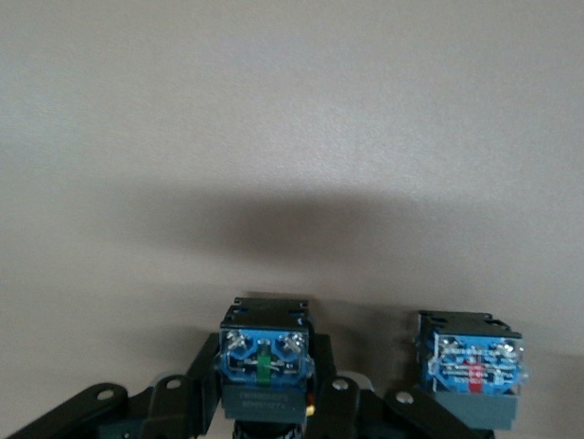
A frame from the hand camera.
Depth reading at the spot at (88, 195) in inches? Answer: 7.1 inches
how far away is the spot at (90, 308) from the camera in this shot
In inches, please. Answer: 7.3 inches
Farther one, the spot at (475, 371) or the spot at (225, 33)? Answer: the spot at (225, 33)
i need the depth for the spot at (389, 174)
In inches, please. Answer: 6.5 inches
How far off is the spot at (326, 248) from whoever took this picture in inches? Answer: 6.8 inches
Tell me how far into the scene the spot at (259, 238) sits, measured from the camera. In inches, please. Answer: 6.9 inches
